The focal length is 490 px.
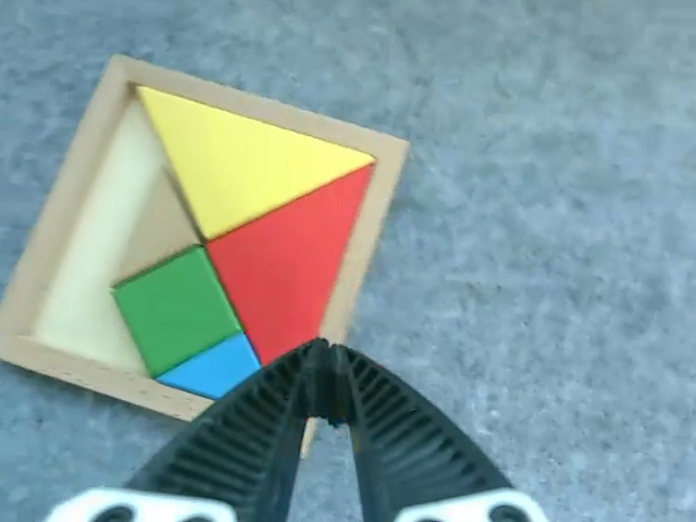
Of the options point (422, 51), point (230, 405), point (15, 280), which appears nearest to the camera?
point (230, 405)

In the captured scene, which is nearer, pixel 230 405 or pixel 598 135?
pixel 230 405

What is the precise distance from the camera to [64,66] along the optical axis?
7.71 inches

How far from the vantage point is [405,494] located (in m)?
0.08

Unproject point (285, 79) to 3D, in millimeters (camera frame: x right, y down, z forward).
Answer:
(-30, -72, 195)

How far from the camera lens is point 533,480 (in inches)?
6.69

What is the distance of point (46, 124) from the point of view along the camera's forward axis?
19.2 centimetres

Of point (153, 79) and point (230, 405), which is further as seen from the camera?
point (153, 79)

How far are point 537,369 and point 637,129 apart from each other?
100 millimetres

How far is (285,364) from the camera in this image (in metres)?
0.11

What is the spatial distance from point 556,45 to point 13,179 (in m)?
0.22

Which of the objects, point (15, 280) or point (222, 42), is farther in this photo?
point (222, 42)

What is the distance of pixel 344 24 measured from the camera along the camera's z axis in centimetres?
19.8

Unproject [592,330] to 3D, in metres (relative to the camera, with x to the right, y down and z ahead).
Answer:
(0.084, 0.025, 0.178)

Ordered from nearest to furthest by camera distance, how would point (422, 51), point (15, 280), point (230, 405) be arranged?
point (230, 405) → point (15, 280) → point (422, 51)

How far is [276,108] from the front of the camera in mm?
185

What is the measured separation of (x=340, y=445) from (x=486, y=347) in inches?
2.46

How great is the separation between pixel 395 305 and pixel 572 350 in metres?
0.07

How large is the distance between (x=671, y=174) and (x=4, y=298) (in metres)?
0.25

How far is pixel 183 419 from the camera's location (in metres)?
0.17

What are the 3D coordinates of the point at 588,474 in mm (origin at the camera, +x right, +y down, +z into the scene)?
(79, 74, 170)

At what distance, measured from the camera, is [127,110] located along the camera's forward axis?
0.19 metres

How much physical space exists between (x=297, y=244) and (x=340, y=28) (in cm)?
9.1
